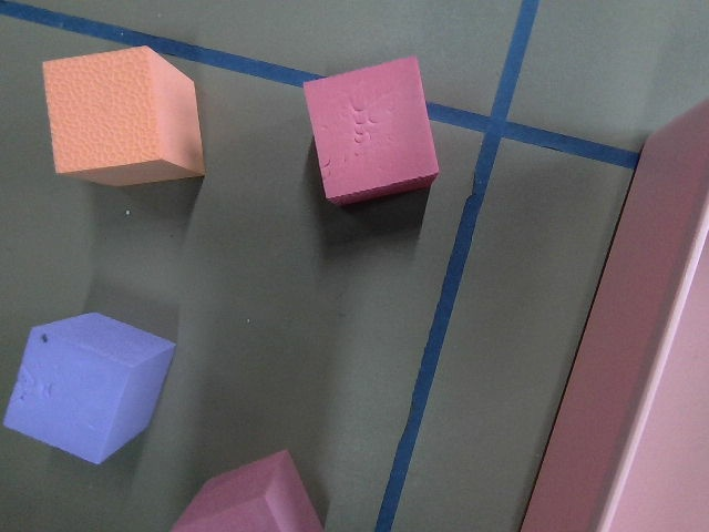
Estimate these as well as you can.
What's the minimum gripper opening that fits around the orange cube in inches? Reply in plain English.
About 3.2 inches, judging by the image.

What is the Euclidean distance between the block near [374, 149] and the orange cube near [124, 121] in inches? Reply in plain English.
Approximately 5.3 inches.

